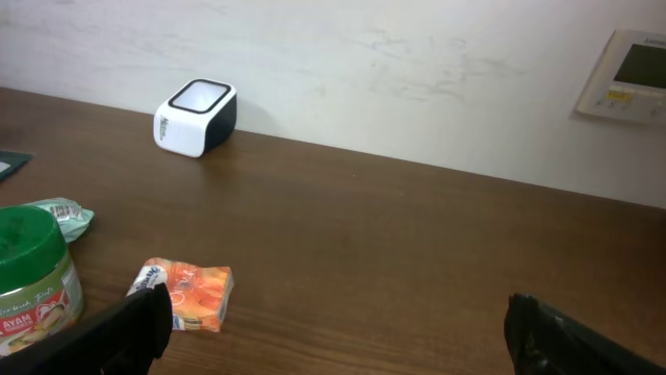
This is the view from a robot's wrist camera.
Seen from the wrist camera, the green jar seen at (x=40, y=285) is offset from the fingertips by 187mm left.
Seen from the wrist camera, the packet seen at (x=200, y=285) is offset from the fingertips by 107mm left.
For the fingertips to be even with the green jar seen at (x=40, y=285), the arm must advance 96mm.
The remaining forward travel before the fingers are even with the packet seen at (x=200, y=285) is 144mm.
